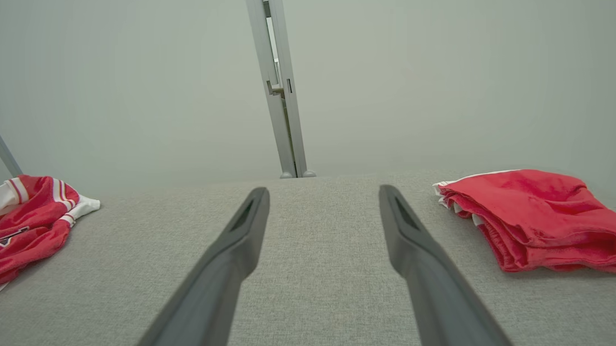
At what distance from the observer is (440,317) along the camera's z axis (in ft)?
0.209

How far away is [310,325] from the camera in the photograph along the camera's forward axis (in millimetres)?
231

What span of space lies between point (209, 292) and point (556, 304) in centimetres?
28.6

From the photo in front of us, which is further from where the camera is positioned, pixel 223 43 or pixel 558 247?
pixel 223 43

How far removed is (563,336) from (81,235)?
0.571 m

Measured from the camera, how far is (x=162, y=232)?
1.250 ft

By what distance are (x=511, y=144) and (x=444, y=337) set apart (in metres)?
0.798

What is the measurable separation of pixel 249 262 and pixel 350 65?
653 millimetres

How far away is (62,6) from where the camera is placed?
694 millimetres

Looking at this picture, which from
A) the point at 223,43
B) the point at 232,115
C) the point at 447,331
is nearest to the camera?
the point at 447,331

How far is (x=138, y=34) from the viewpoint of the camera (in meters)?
0.701

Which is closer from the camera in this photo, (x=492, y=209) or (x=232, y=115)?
(x=492, y=209)

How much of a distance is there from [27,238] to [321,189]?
16.30 inches

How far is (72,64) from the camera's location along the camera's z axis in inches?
30.02

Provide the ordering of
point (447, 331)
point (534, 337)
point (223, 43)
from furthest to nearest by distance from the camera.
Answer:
point (223, 43) → point (534, 337) → point (447, 331)

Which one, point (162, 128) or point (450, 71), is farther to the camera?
point (162, 128)

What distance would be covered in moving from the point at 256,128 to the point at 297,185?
0.362 meters

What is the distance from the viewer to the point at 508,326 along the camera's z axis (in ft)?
0.679

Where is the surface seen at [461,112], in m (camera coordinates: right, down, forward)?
(0.378, -0.151, 0.667)

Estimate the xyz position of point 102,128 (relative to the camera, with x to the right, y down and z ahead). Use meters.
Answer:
(-0.632, -0.136, 0.841)

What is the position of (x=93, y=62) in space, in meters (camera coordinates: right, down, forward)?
(-0.596, -0.308, 0.750)

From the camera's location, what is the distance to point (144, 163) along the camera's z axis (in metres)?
0.877

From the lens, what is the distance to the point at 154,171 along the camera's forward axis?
88.5 centimetres
